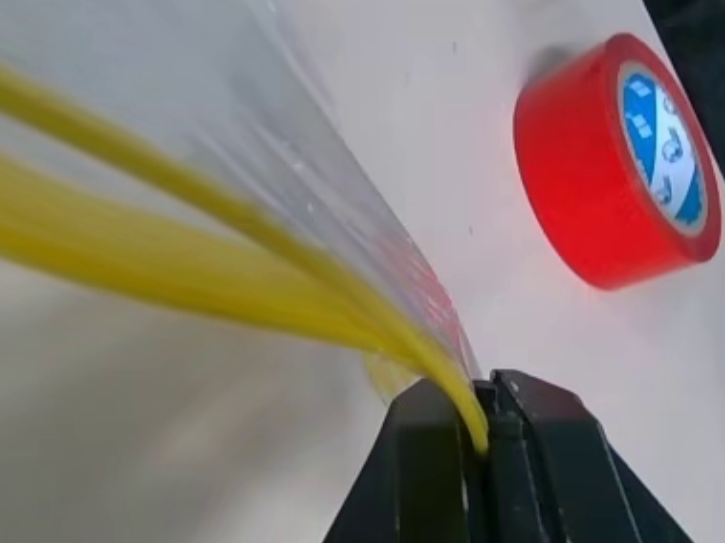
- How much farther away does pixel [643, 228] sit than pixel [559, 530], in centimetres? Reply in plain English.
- Pixel [643, 228] sits 24.8 cm further back.
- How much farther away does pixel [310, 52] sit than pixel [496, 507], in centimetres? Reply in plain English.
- Pixel [310, 52] sits 18.1 cm further back.
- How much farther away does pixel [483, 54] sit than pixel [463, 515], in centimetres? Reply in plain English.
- Pixel [483, 54] sits 27.1 cm further back.
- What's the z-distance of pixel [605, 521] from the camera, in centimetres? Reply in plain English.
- I'd estimate 6.3 cm.
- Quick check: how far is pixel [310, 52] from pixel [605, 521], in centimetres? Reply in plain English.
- 20.9 cm
